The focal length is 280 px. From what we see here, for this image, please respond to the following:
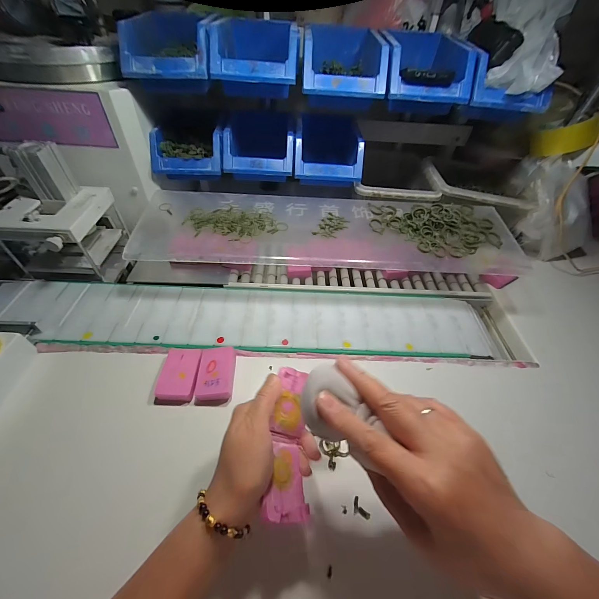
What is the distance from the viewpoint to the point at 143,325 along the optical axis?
1.403 ft

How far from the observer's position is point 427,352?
0.433 meters

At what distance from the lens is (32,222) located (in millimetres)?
421

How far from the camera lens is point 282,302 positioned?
47.2 centimetres

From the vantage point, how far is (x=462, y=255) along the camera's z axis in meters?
0.438

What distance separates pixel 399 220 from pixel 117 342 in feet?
1.565

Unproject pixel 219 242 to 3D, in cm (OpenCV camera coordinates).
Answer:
(-12.1, -8.6, 42.8)

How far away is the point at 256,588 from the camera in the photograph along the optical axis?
256mm

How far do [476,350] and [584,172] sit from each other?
419 mm

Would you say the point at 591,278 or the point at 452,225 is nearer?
the point at 452,225

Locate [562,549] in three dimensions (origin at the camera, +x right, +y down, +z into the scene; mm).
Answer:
(160, 152, 172)

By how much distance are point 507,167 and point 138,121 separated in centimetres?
73.4

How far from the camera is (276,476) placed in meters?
0.252

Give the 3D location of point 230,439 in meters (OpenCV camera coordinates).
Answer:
(-0.060, 0.122, 0.244)

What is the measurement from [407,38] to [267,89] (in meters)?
0.303

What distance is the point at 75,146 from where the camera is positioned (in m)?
0.458

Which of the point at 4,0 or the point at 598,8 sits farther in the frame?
the point at 598,8

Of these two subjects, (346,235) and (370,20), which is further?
(370,20)

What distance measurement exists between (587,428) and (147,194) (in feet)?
3.603

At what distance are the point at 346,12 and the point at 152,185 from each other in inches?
20.55

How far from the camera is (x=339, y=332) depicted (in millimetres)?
441

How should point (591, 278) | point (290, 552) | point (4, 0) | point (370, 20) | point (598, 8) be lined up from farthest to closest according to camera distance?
1. point (598, 8)
2. point (591, 278)
3. point (370, 20)
4. point (4, 0)
5. point (290, 552)

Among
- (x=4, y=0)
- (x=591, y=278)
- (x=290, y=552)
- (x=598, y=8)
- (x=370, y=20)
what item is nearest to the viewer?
(x=290, y=552)
